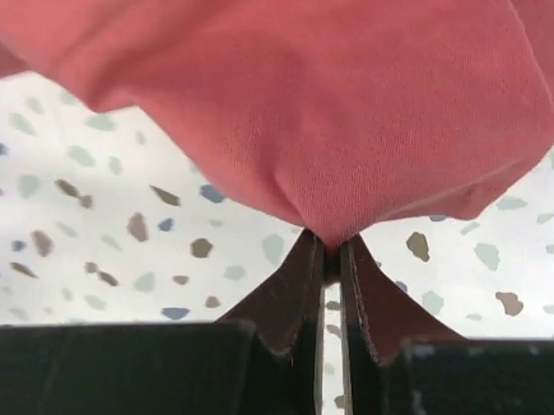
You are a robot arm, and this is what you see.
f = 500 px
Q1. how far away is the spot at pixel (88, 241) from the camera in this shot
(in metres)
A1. 0.326 m

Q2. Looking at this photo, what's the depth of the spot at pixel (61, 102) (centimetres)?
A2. 27.7 cm

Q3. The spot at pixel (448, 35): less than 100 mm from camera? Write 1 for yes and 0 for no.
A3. 0

